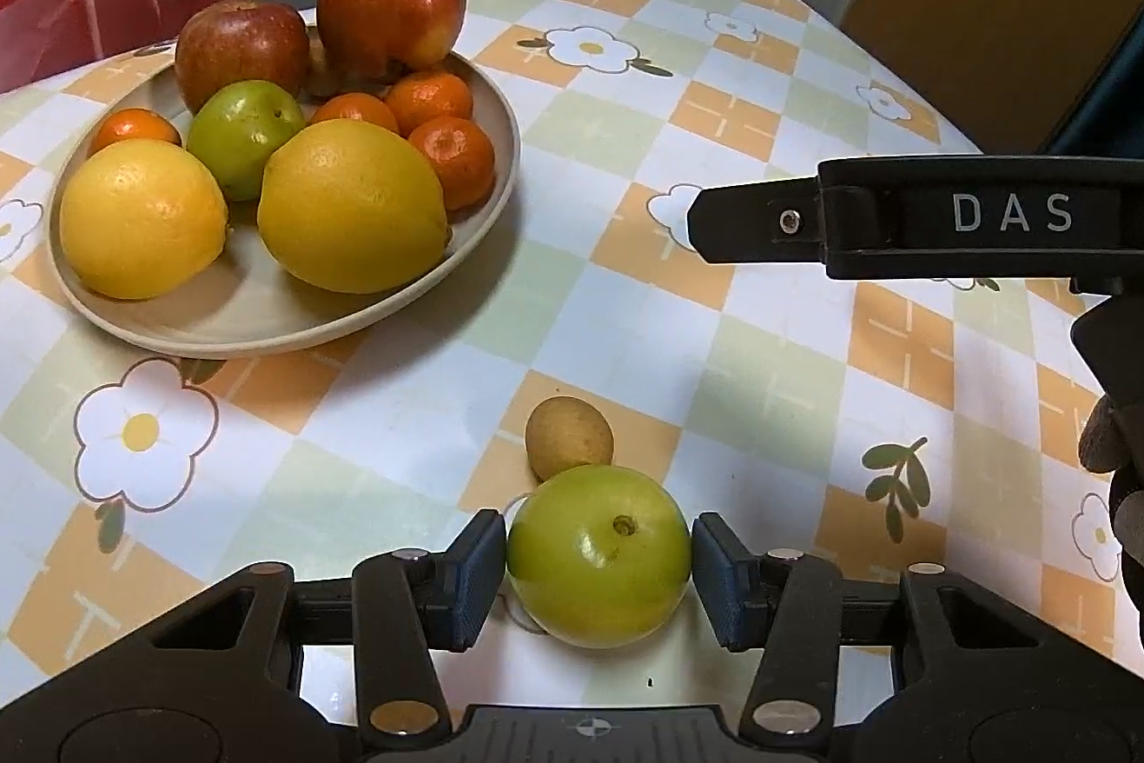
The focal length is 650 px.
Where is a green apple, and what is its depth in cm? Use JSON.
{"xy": [600, 555], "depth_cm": 13.9}
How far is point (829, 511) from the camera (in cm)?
20.9
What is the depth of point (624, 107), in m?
0.311
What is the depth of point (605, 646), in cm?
14.6
